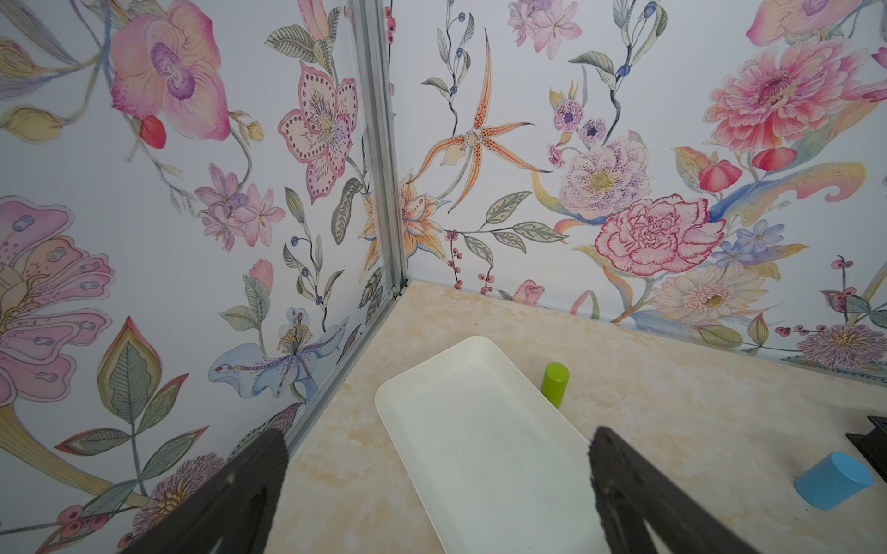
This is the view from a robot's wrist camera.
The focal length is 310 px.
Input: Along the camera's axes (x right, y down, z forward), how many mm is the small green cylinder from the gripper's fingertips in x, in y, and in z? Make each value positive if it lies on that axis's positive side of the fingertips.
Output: [148, 80, 299]
